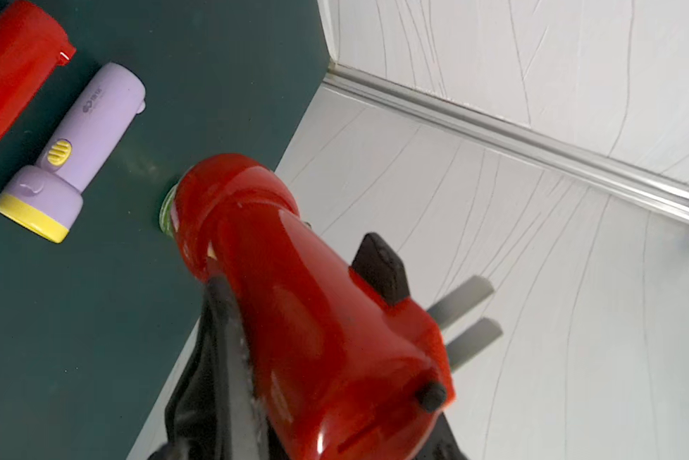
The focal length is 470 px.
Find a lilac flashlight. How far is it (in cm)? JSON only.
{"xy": [39, 200], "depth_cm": 29.5}
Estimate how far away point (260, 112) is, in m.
0.586
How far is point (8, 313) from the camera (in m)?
0.350
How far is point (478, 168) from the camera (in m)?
0.700
